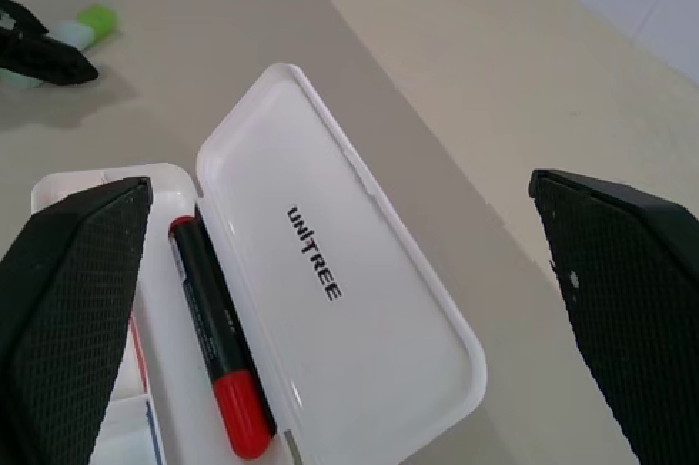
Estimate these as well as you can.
the red marker @ (218, 335) measured length (metres):
0.123
the red marker @ (218, 335) width across (metres):
0.020
the open pencil case @ (334, 284) depth (metres):
0.244
